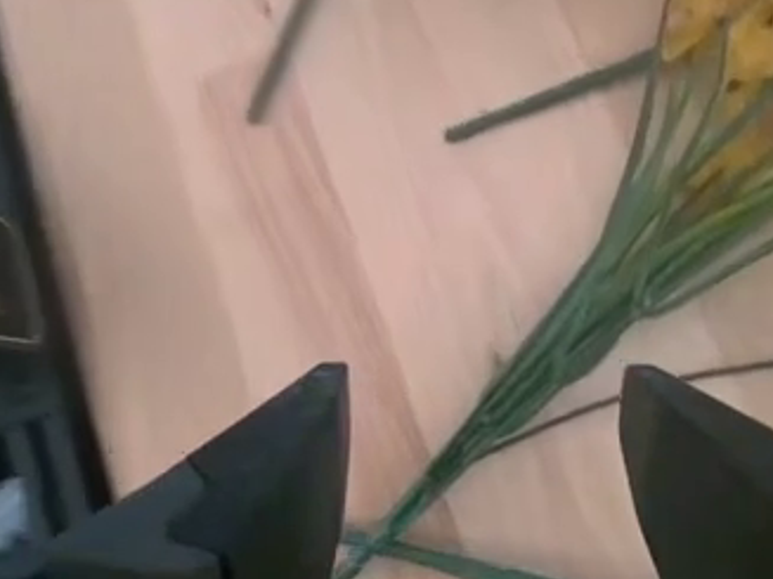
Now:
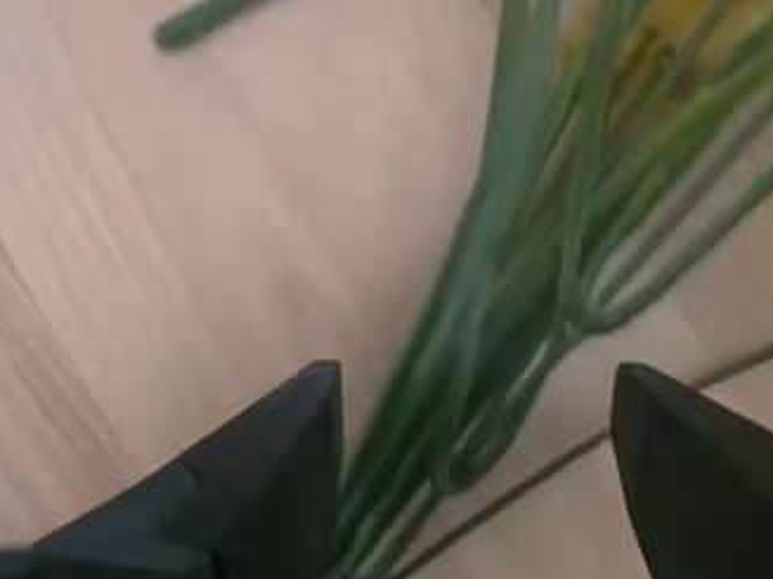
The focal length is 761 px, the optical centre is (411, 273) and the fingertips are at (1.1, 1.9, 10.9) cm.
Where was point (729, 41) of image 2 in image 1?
[759, 180]
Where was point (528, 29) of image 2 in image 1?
[644, 159]
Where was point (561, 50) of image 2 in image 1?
[661, 173]
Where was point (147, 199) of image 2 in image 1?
[424, 214]
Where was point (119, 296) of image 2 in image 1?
[401, 258]
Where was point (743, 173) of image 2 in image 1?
[753, 242]
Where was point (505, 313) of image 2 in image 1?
[604, 308]
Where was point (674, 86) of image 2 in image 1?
[721, 198]
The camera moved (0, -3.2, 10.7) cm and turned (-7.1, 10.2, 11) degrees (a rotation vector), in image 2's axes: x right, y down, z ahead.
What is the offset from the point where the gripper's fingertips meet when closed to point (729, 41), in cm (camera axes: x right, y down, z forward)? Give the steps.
Same point in image 1: (759, 180)
Lens distortion: small
Without the rotation = (759, 180) rotated by (7.1, -10.2, -11) degrees = (582, 41)
Disparity in x = 582 - 729 = -147 px
Pixels from centre = 582 - 411 = 171 px
Depth = (focal length * move right - pixels from centre * move ahead) / disparity = (761 * 0 - 171 * 10.7) / (-147) = (0 - 1829.7) / (-147) = -1829.7 / (-147) = 12.4 cm
Right of the camera = (x - centre x) * depth / focal length = (729 - 411) * 12.4 / 761 = 5.2 cm
Down from the camera = (y - centre y) * depth / focal length = (41 - 273) * 12.4 / 761 = -3.8 cm
From the fingertips = (right, down, depth) - fingertips = (5.2, -3.8, 12.4) - (1.1, 1.9, 10.9) = (4.1, -5.7, 1.5) cm
Between the fingers? no
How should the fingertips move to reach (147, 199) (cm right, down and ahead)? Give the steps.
Same point in image 1: (424, 214)
Lens distortion: small
Without the rotation = (424, 214) rotated by (7.1, -10.2, -11) degrees = (266, 128)
Disparity in x = 266 - 147 = 119 px
Pixels from centre = 266 - 411 = -145 px
Depth = (focal length * move right - pixels from centre * move ahead) / disparity = (761 * 0 - (-145) * 10.7) / 119 = (0 - (-1551.5)) / 119 = 1551.5 / 119 = 13.0 cm
Right of the camera = (x - centre x) * depth / focal length = (147 - 411) * 13.0 / 761 = -4.5 cm
Down from the camera = (y - centre y) * depth / focal length = (199 - 273) * 13.0 / 761 = -1.3 cm
From the fingertips = (right, down, depth) - fingertips = (-4.5, -1.3, 13.0) - (1.1, 1.9, 10.9) = (-5.6, -3.2, 2.1) cm
Between the fingers? no
